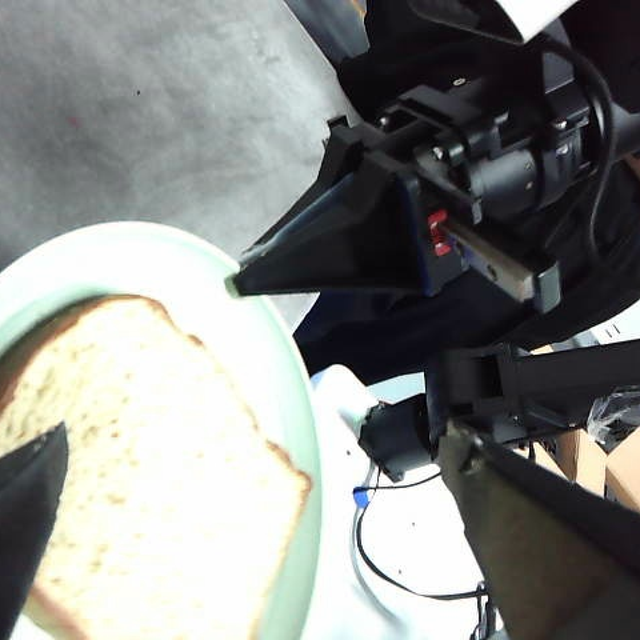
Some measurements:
Can you tell me how I should move the hand, sideways, vertically and forward or back, to get to the bread at [155, 467]? [m] 0.035 to the left, 0.051 down and 0.066 forward
